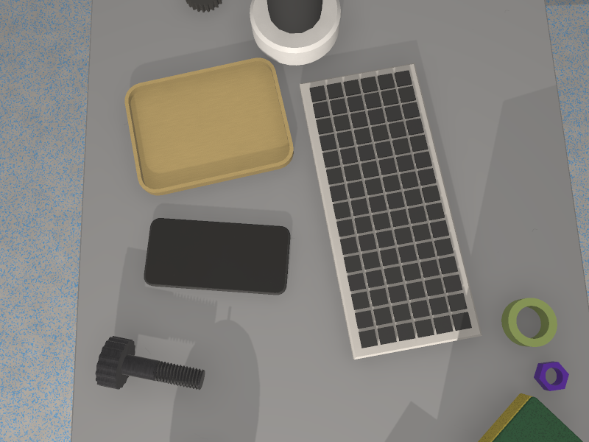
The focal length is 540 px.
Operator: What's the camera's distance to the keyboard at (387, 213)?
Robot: Depth: 56.1 centimeters.
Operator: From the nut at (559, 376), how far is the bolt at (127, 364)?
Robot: About 42.4 centimeters, straight-line.
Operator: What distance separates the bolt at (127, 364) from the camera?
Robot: Its depth is about 52.0 centimeters.
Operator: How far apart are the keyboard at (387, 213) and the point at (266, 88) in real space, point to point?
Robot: The distance is about 19.6 centimeters.
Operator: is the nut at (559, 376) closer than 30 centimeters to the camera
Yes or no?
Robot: No
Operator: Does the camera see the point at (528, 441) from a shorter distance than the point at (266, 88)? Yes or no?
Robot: Yes
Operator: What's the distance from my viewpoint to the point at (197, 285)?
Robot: About 55.9 centimeters.
